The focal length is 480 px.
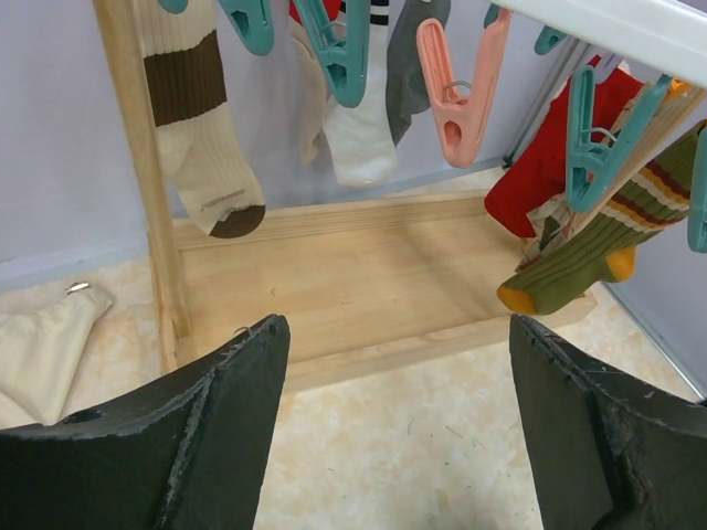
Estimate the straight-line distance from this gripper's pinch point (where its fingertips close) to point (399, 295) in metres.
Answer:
0.516

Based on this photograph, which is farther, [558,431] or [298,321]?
[298,321]

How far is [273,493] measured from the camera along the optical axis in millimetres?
496

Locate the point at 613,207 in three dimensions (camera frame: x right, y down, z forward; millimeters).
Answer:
(236, -53, 412)

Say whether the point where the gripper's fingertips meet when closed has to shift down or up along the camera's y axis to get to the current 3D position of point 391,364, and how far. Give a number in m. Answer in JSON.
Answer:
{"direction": "down", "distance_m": 0.104}

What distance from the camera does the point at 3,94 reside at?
45.3 centimetres

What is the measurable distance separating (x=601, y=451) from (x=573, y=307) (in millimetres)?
631

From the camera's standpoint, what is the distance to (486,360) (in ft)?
2.061

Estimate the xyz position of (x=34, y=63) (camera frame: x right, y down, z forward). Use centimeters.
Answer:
(-28.0, -17.8, 44.5)

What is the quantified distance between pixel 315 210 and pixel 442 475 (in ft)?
1.227

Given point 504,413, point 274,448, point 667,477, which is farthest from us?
point 504,413

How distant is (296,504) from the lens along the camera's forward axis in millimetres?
493

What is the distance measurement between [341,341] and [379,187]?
12.26 inches

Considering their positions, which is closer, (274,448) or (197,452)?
(197,452)

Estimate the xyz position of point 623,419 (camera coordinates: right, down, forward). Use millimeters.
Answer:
(42, 24, 70)

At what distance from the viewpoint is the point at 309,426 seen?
0.540 metres

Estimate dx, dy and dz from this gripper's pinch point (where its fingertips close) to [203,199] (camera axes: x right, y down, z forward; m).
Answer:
(-0.160, -0.084, 0.337)

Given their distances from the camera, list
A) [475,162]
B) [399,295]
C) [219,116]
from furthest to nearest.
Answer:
[475,162], [399,295], [219,116]

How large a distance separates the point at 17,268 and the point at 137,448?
63.8 cm

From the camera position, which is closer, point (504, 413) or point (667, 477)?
point (667, 477)

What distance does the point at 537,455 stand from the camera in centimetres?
11.5

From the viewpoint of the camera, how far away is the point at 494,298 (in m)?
0.688

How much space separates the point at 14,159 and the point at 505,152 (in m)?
0.758

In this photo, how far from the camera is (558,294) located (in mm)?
500

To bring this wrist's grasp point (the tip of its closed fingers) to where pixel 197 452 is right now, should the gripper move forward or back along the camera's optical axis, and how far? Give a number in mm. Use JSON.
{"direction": "back", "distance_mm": 62}

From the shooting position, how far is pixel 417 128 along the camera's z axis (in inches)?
29.21

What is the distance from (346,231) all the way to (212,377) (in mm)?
619
